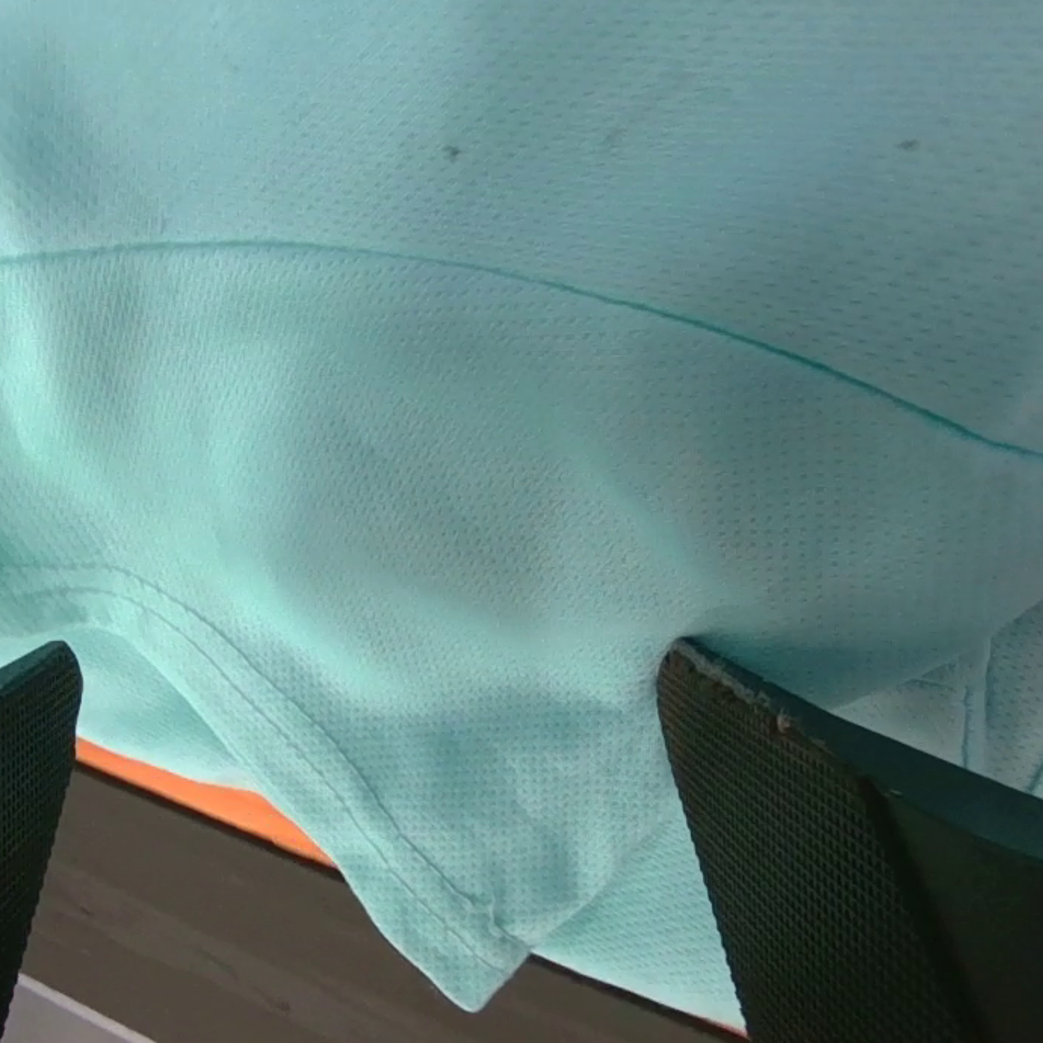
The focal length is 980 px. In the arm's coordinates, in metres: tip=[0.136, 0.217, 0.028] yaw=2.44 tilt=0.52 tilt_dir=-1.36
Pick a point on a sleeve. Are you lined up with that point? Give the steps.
Sleeve: pixel (380, 605)
Where the gripper would land: (404, 606)
Offset right in the picture ≈ -0.004 m
Offset up in the picture ≈ -0.001 m
Picture right, in the arm's axes = (cos(yaw), sin(yaw)) = (cos(2.44), sin(2.44)) = (-0.764, 0.645)
Picture up, in the arm's axes = (-sin(yaw), cos(yaw)) = (-0.645, -0.764)
Move = offset right × picture right + offset up × picture up = -0.004 × (-0.764, 0.645) + (-0.001) × (-0.645, -0.764) = (0.004, -0.002) m
Goal = tip + move = (0.136, 0.217) + (0.004, -0.002) = (0.140, 0.215) m
Distance to move = √(0.004² + (-0.002)²) = 0.004 m
Lined up (within 0.02 m)? 0.004 < 0.02, so yes
